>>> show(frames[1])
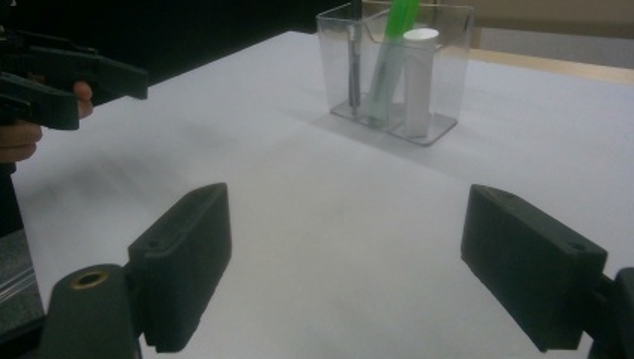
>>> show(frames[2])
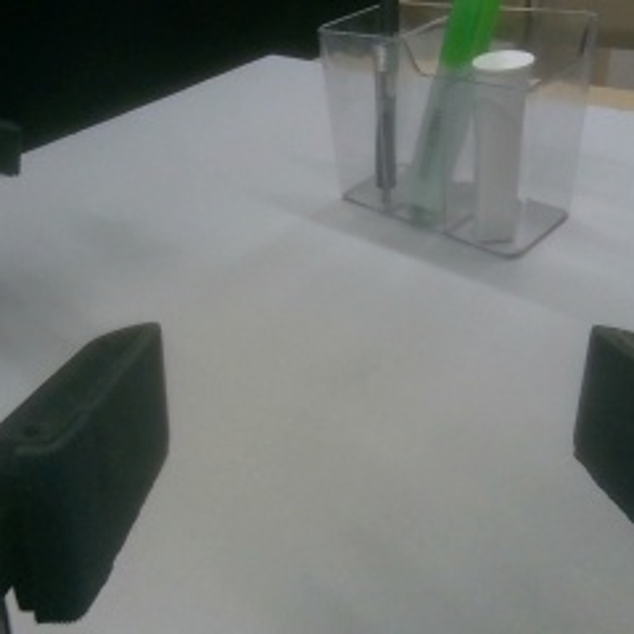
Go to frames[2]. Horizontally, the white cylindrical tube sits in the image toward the right.
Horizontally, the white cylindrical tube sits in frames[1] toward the right.
